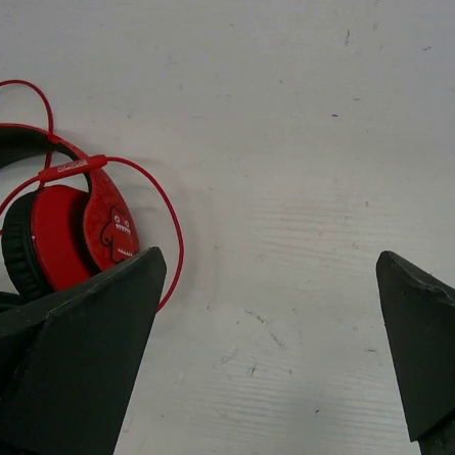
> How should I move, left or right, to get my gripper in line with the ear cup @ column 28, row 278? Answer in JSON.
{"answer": "left"}
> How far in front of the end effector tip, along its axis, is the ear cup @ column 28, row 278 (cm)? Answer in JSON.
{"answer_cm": 3.0}
